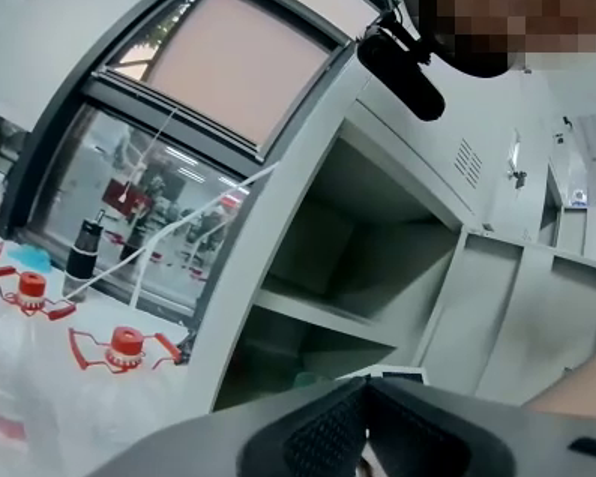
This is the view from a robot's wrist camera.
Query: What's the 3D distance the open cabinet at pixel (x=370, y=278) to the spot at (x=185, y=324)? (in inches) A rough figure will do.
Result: About 28 inches
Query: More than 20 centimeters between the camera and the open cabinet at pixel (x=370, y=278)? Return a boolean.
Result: True
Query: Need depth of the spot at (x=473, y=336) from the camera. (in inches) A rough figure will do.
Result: About 9 inches
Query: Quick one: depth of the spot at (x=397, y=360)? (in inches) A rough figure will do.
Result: About 12 inches
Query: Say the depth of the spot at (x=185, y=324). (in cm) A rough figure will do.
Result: About 82 centimeters
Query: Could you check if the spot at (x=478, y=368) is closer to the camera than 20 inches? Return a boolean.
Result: True
